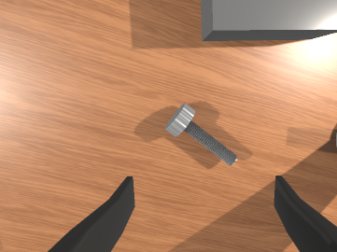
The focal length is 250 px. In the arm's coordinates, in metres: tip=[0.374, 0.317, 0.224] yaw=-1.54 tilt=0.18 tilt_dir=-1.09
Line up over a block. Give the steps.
Block: at (274, 2)
Going straight down, the gripper lands at: (183, 134)
Error right in the image: about 0.084 m
Error up in the image: about 0.142 m
Image right, in the arm's axes = (cos(yaw), sin(yaw)) = (cos(-1.54), sin(-1.54)) = (0.031, -1.000)
Image up, in the arm's axes = (-sin(yaw), cos(yaw)) = (1.000, 0.031)
Move = error right * image right + error up * image up = 0.084 * (0.031, -1.000) + 0.142 * (1.000, 0.031) = (0.145, -0.080) m
New position = tip + move = (0.374, 0.317) + (0.145, -0.080) = (0.519, 0.237) m
Length of the move = sqrt(0.145^2 + (-0.080)^2) = 0.166 m
Lined up to begin with (within 0.02 m)? 0.166 >= 0.02, so no
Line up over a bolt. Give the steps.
Bolt: at (198, 134)
Going straight down, the gripper lands at: (183, 134)
Error right in the image: about 0.015 m
Error up in the image: about 0.007 m
Image right, in the arm's axes = (cos(yaw), sin(yaw)) = (cos(-1.54), sin(-1.54)) = (0.031, -1.000)
Image up, in the arm's axes = (-sin(yaw), cos(yaw)) = (1.000, 0.031)
Move = error right * image right + error up * image up = 0.015 * (0.031, -1.000) + 0.007 * (1.000, 0.031) = (0.007, -0.015) m
New position = tip + move = (0.374, 0.317) + (0.007, -0.015) = (0.381, 0.302) m
Length of the move = sqrt(0.007^2 + (-0.015)^2) = 0.017 m
Lined up to begin with (within 0.02 m)? 0.017 < 0.02, so yes
